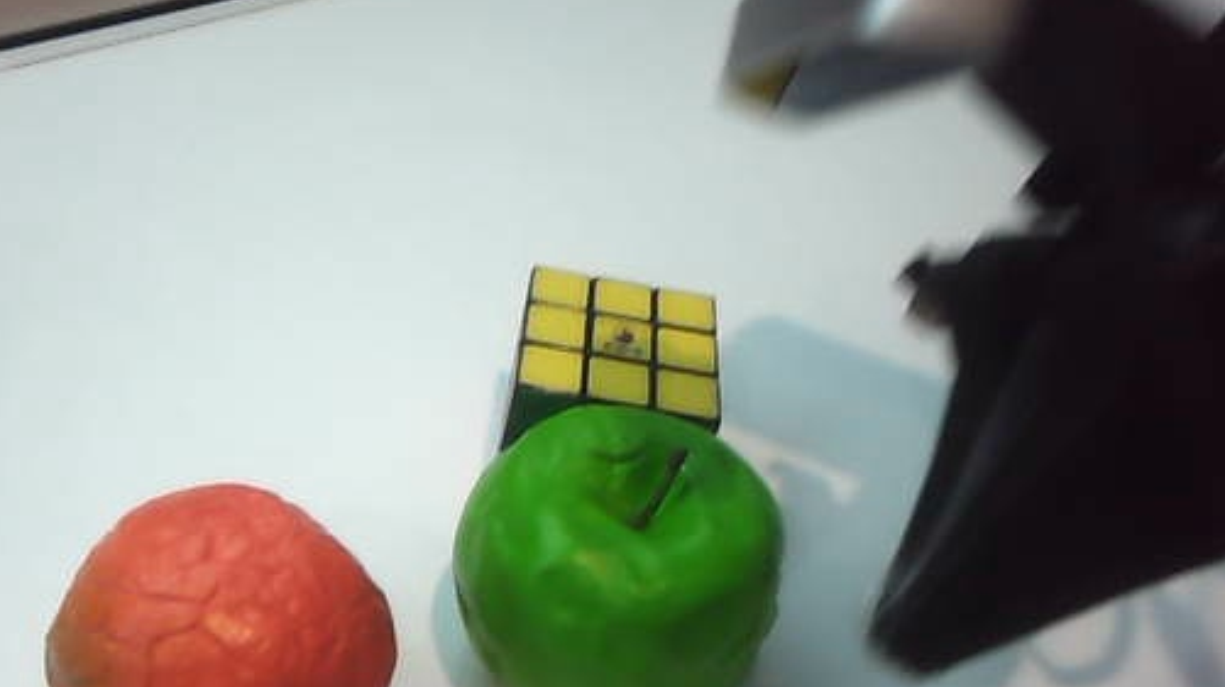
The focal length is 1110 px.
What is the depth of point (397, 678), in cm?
29.2
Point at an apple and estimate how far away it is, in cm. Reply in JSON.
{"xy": [622, 534], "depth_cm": 25.1}
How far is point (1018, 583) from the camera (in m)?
0.191
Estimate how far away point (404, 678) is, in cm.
29.2
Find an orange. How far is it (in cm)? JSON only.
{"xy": [223, 636], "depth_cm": 21.8}
